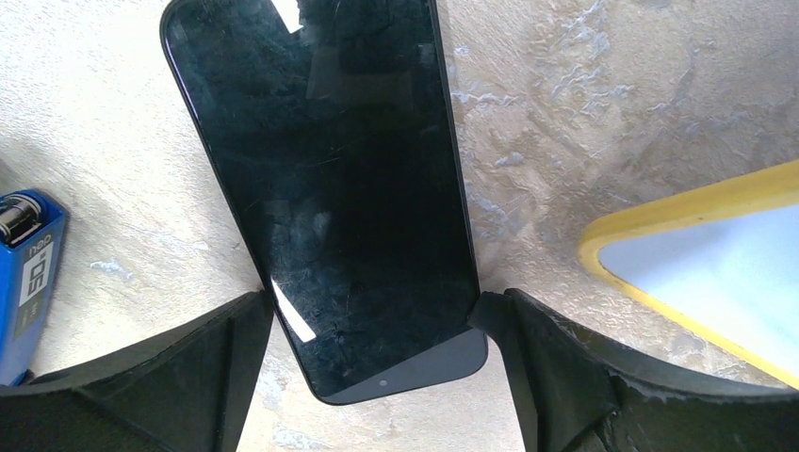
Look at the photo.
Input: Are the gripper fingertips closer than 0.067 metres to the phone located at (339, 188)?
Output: yep
